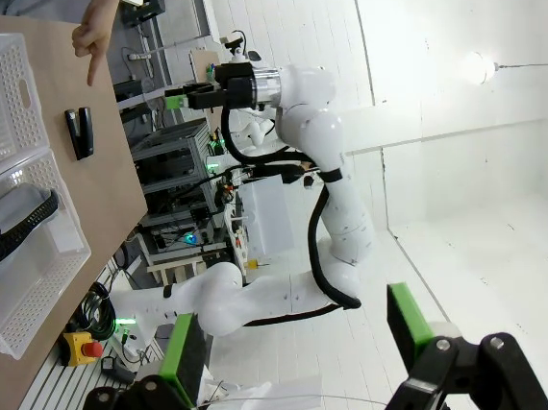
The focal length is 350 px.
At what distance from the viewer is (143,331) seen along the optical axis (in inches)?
35.99

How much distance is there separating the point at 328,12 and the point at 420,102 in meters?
1.367

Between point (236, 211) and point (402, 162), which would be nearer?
point (236, 211)

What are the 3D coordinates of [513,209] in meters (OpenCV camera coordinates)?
(2.990, 0.054, 3.643)

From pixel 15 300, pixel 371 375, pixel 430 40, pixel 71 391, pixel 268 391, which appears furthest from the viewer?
pixel 430 40

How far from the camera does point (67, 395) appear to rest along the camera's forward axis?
63.2 centimetres

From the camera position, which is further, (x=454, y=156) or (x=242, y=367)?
(x=454, y=156)

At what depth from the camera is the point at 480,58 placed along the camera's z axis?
10.183 ft

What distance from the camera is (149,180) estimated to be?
8.573ft

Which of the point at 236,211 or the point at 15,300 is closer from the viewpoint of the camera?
the point at 15,300

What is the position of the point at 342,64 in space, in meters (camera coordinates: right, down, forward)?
(0.698, -1.430, 3.317)

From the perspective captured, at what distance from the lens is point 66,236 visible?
0.561 metres

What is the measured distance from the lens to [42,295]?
46.7 cm

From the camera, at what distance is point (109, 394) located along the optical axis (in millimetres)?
88

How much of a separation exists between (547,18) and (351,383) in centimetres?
435.3

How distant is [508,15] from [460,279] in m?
3.007

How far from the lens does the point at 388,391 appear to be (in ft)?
6.854

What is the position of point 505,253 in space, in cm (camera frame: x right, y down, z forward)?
(237.8, 49.0, 302.4)

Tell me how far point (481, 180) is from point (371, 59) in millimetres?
2047

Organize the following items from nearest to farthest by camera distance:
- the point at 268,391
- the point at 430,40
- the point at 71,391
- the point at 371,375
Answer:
the point at 71,391 < the point at 268,391 < the point at 371,375 < the point at 430,40

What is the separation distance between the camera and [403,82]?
11.037 ft

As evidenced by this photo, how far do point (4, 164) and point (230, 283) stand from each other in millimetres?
620

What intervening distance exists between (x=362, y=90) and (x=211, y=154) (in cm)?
177.3
